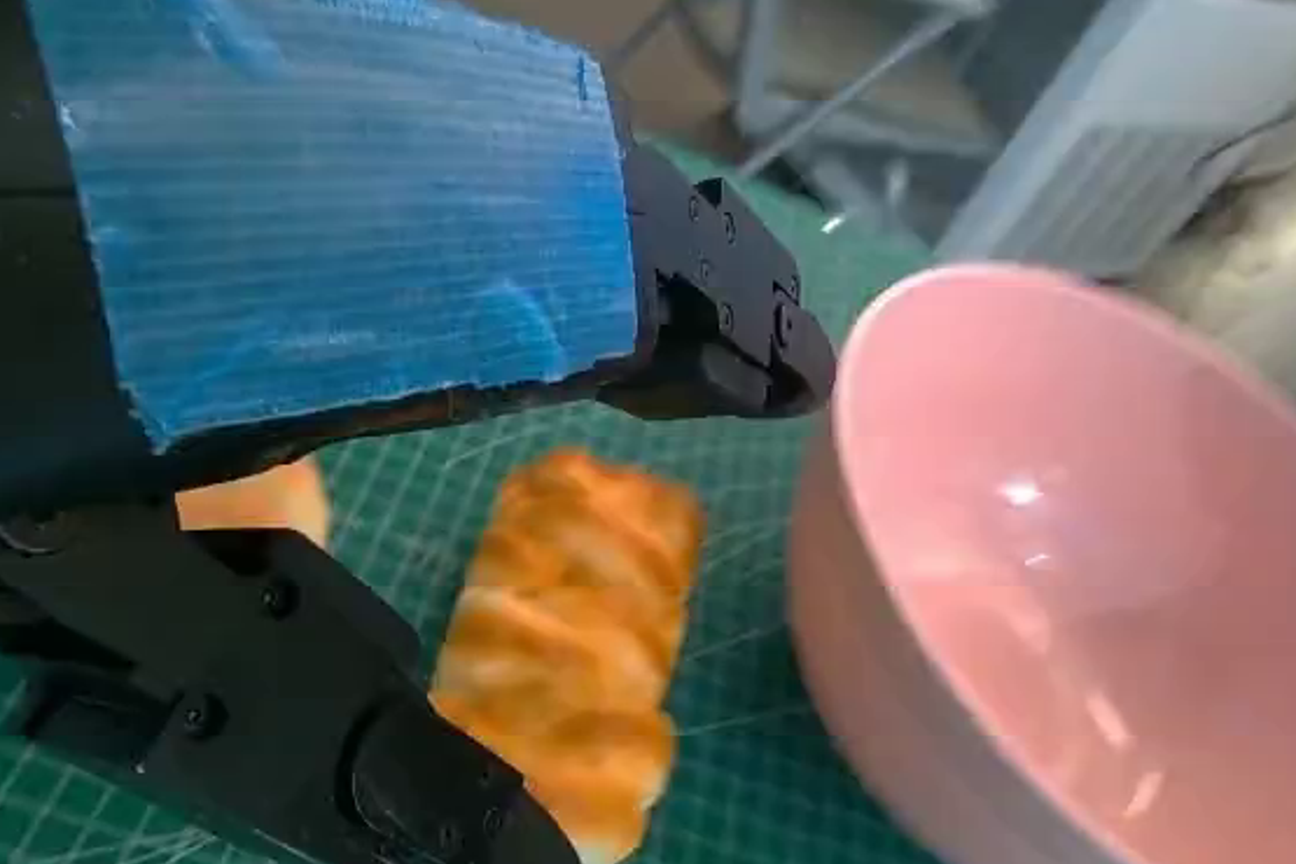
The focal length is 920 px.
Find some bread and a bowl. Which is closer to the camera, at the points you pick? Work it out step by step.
Bread: pixel (570, 638), depth ≈ 21.4 cm
Bowl: pixel (1119, 629), depth ≈ 31.7 cm
Depths: 21.4 < 31.7
Closer: bread
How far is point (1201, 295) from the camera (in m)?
2.146
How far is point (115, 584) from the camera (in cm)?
6.9
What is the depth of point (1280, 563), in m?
0.293
